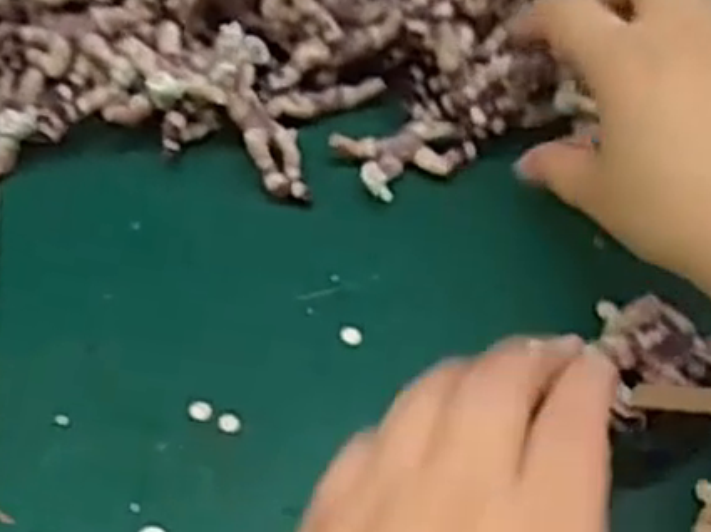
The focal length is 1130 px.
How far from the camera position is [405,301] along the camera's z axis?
0.42 m

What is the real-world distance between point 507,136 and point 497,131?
0.047 ft

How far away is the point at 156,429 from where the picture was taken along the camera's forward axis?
1.239ft

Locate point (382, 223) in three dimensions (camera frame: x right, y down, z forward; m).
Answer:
(0.010, -0.017, 0.440)

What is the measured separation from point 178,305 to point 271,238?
0.151 feet

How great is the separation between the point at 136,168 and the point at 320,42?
8.9 centimetres

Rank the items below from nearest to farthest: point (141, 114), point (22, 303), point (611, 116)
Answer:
1. point (611, 116)
2. point (22, 303)
3. point (141, 114)

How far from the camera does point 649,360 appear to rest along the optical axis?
391mm

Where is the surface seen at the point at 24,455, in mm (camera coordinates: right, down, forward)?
(-107, 62, 369)

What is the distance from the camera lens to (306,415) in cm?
38.5

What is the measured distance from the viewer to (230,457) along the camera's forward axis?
0.38m

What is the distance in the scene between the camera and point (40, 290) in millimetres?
410

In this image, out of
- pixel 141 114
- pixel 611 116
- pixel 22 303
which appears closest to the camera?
pixel 611 116

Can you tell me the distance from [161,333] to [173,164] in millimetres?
82

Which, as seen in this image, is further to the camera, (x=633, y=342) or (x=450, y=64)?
(x=450, y=64)

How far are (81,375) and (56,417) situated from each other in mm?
18

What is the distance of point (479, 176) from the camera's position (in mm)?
454

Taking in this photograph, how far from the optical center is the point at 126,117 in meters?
0.44

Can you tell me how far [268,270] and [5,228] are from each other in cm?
9.9

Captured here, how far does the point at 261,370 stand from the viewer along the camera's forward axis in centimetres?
39.6

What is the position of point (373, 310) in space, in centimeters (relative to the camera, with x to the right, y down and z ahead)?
(0.7, 1.6, 41.3)

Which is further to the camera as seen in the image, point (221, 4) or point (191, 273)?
point (221, 4)
